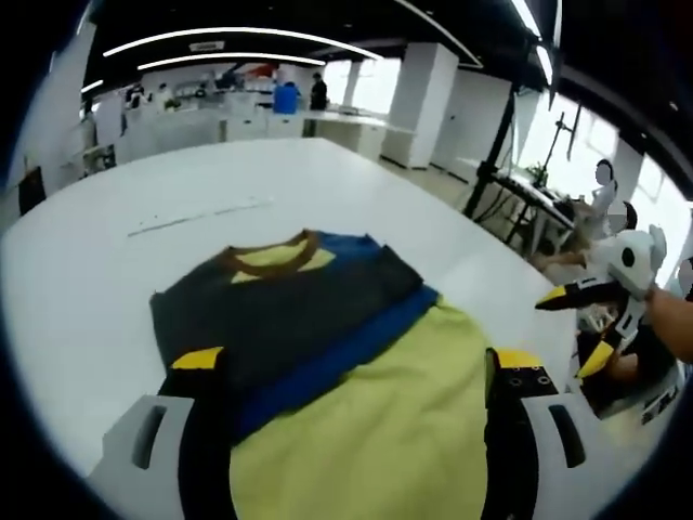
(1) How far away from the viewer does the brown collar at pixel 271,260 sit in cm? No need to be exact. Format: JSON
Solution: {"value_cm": 28}
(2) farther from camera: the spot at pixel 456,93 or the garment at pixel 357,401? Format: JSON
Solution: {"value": "spot at pixel 456,93"}
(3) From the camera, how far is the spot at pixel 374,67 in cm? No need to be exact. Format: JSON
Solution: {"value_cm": 415}
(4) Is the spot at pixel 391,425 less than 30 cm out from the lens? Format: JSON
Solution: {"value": true}
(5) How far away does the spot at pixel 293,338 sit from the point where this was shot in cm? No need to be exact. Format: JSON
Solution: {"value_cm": 19}
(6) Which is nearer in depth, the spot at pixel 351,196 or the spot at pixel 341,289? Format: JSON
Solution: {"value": "spot at pixel 341,289"}
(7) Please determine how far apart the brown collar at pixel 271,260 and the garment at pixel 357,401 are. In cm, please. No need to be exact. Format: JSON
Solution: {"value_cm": 20}
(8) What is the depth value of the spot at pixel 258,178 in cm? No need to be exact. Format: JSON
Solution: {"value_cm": 49}
